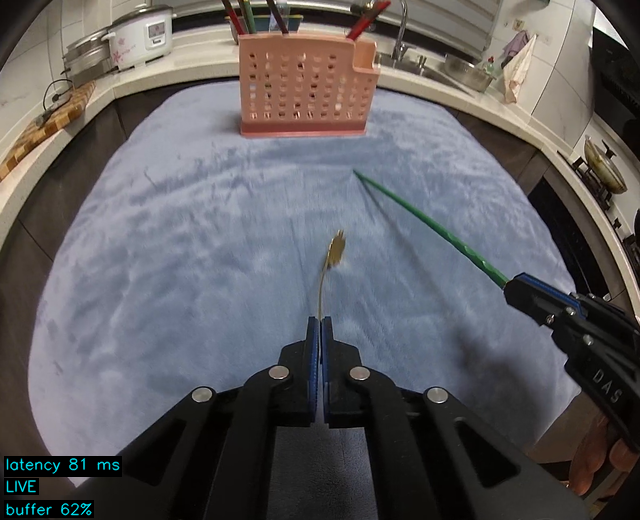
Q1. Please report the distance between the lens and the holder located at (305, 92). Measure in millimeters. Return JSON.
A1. {"value_mm": 262}

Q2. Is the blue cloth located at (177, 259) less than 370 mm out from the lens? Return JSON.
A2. {"value": true}

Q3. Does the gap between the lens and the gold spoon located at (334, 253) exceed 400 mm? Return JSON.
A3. {"value": false}

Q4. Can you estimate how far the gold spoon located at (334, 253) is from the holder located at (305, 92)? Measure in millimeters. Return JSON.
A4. {"value_mm": 215}

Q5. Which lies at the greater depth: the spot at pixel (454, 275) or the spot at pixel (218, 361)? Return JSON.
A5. {"value": "spot at pixel (454, 275)"}

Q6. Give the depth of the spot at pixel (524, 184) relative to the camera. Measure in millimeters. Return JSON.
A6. {"value_mm": 822}

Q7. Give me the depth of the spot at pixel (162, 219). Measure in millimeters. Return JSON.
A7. {"value_mm": 198}

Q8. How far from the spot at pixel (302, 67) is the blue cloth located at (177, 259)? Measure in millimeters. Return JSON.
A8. {"value_mm": 256}

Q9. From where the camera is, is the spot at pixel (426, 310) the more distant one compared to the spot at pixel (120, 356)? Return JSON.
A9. {"value": true}

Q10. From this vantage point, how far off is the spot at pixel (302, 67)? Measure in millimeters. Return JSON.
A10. {"value_mm": 234}

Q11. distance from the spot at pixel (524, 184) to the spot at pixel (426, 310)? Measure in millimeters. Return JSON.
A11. {"value_mm": 1135}

